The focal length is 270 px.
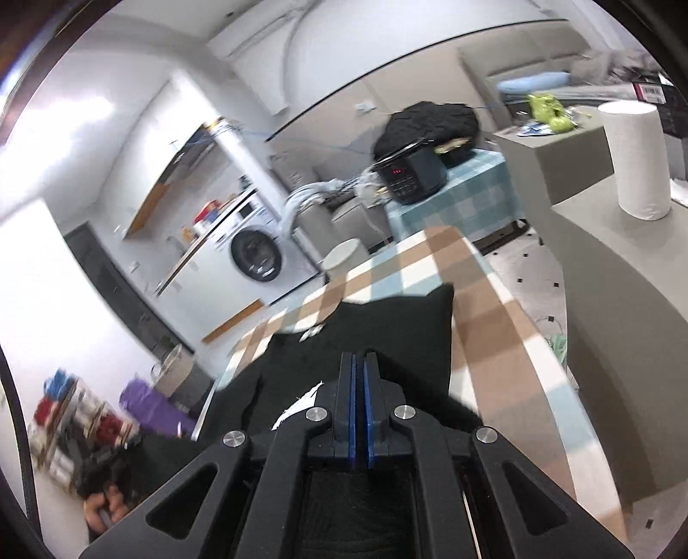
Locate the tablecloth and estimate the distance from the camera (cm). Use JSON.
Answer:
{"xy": [494, 310], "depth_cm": 30.0}

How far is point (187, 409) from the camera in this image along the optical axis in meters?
1.463

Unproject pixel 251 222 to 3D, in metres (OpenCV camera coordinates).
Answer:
(-0.884, -0.641, 2.079)

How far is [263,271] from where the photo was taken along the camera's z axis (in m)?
2.279

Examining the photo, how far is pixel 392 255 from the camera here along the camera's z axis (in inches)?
22.97

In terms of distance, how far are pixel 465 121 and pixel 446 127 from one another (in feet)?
0.569

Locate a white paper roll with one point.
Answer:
(636, 158)

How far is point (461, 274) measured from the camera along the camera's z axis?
0.393m

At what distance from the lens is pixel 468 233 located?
3.576 feet

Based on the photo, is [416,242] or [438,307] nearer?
[438,307]

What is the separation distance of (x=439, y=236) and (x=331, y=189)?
1619 millimetres

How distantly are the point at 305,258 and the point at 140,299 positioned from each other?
244.4cm

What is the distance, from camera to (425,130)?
1.605 metres

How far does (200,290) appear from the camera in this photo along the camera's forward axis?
8.668 ft

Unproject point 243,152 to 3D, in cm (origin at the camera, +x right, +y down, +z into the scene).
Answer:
(-91.6, -120.1, 179.4)

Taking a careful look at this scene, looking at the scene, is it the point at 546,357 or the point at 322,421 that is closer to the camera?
the point at 322,421

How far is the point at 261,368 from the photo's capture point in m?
0.520

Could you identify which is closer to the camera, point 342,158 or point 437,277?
point 437,277

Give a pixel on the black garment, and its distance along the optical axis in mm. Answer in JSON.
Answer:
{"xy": [396, 326], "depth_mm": 365}

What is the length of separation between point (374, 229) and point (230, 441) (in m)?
1.892
